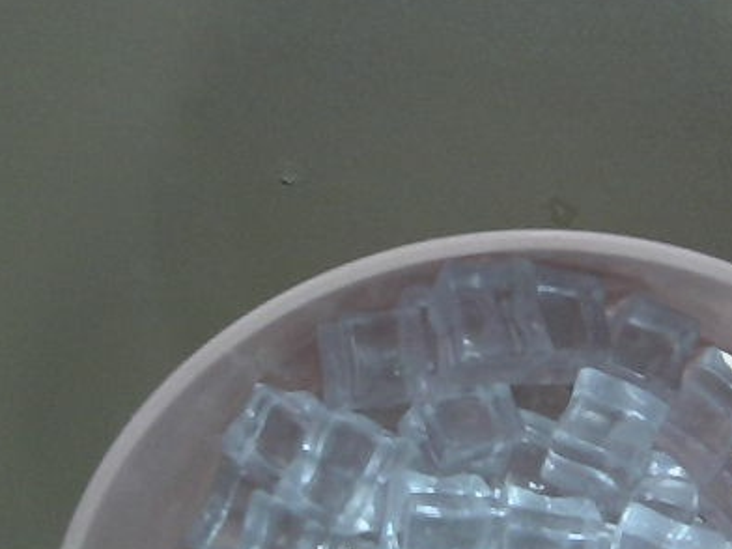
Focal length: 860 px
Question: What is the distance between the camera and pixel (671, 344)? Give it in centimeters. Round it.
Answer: 20 cm

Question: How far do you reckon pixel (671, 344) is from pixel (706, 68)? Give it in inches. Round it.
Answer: 3 in

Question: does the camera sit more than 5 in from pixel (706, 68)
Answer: yes

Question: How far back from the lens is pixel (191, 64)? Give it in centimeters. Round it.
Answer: 26 cm

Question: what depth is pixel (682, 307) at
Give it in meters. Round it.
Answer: 0.20 m

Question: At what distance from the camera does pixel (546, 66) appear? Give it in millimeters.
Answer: 245 mm

